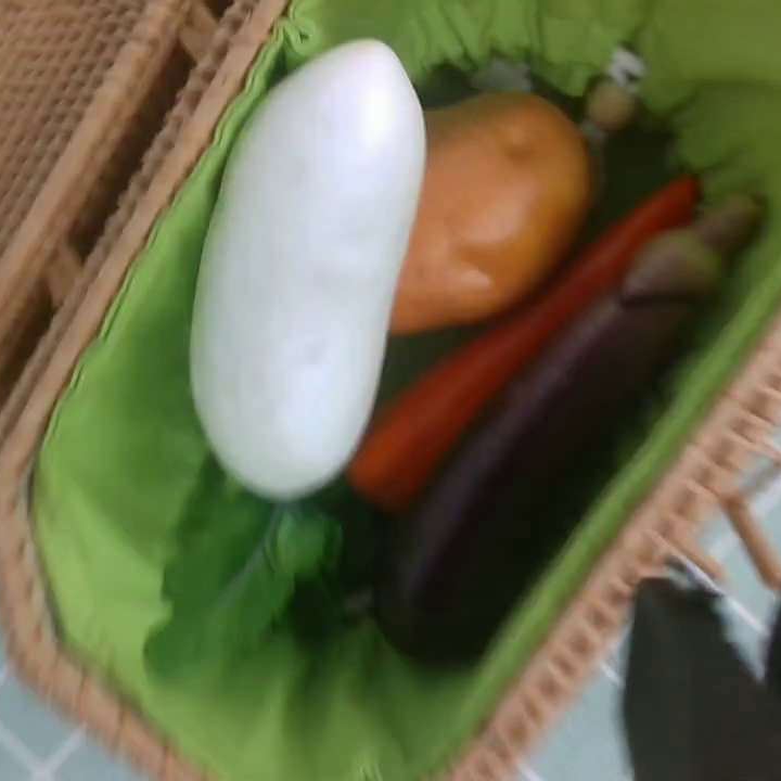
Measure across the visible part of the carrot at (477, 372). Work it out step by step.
Real size ≈ 13.6 cm
Edges: (359, 490), (665, 185)
Size in pixels = √((665 - 359)² + (490 - 185)²) = 432 px
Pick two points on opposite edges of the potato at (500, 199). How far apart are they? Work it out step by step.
Real size ≈ 6.8 cm
Edges: (480, 319), (519, 93)
Size in pixels = √((519 - 480)² + (319 - 93)²) = 229 px
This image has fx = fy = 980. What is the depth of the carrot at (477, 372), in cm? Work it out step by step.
Depth = focal length × real size / size in pixels = 980 × 13.6 / 432 = 30.9 cm
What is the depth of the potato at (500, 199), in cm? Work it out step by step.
Depth = focal length × real size / size in pixels = 980 × 6.8 / 229 = 29.1 cm
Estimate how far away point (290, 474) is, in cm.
27.8
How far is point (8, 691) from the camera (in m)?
0.399
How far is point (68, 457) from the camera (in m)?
0.265
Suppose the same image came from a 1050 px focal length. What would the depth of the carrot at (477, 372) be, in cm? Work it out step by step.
Depth = focal length × real size / size in pixels = 1050 × 13.6 / 432 = 33.1 cm
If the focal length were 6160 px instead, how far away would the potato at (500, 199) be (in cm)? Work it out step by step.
Depth = focal length × real size / size in pixels = 6160 × 6.8 / 229 = 182.9 cm
